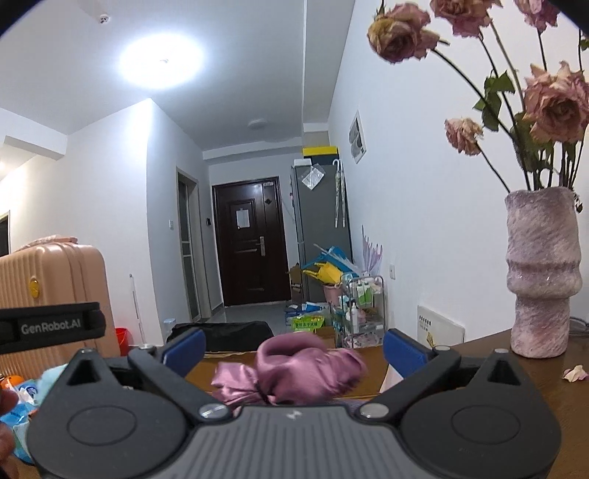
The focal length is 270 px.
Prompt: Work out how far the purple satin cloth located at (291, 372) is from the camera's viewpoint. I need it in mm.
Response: 155 millimetres

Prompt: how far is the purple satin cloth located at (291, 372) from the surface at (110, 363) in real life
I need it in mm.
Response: 105 millimetres

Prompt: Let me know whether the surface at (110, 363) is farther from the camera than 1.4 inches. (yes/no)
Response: yes

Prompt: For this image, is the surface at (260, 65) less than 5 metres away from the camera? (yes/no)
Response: yes

